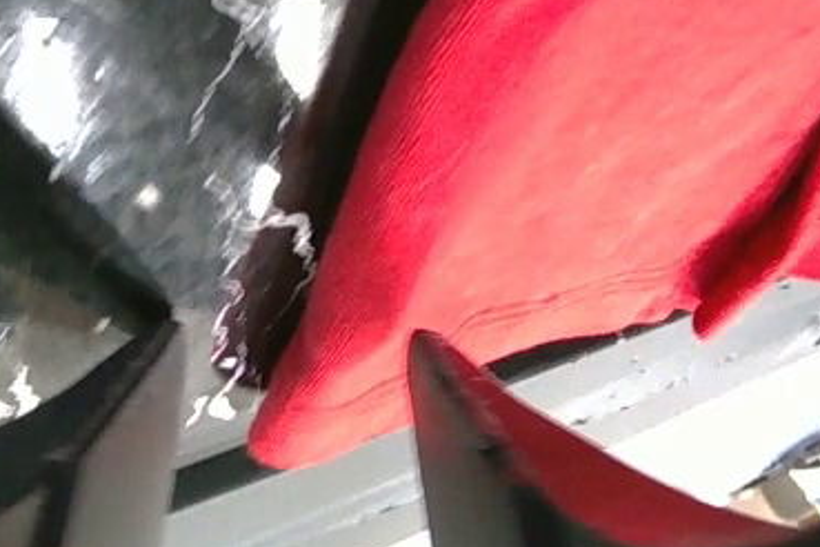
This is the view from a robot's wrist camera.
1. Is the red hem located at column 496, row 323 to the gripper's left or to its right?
Right.
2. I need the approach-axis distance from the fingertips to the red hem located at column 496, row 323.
Approx. 0.027 metres.
